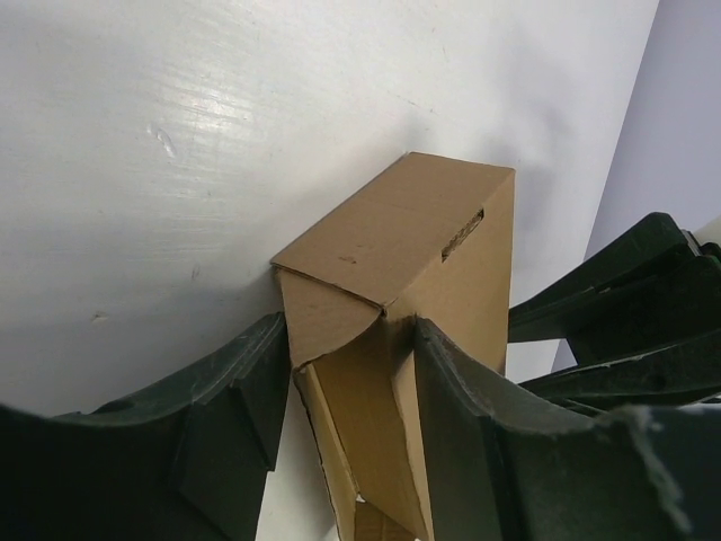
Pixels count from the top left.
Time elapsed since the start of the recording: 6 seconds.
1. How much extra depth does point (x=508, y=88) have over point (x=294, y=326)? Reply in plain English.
The front-to-back separation from point (x=294, y=326) back to point (x=508, y=88) is 137 millimetres.
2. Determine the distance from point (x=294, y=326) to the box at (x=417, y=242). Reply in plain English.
Measured in 3D, the distance from point (x=294, y=326) to the box at (x=417, y=242) is 49 millimetres.
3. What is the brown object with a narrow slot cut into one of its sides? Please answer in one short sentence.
It is a cardboard box.
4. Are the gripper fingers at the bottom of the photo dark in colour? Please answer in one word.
Yes
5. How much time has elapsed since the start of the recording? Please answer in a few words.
6 seconds
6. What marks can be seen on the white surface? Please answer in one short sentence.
The white surface bears small scuffs and scratches.
